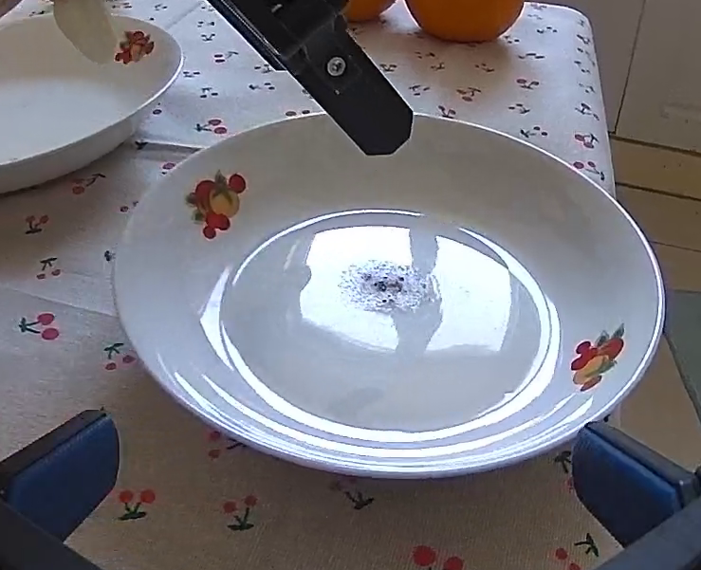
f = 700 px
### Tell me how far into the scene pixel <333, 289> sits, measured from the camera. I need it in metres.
The camera is separated from pixel <333, 289> by 0.250 metres.

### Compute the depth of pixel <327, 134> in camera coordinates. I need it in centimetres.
Measured from the camera, pixel <327, 134> is 28.5 centimetres away.

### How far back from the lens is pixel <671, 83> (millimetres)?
Pixel <671, 83> appears at a camera distance of 1146 millimetres.

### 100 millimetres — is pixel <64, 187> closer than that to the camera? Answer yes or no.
No.

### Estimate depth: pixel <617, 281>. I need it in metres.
Along the camera's viewing axis, pixel <617, 281> is 0.229 metres out.

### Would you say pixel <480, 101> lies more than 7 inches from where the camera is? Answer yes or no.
Yes.

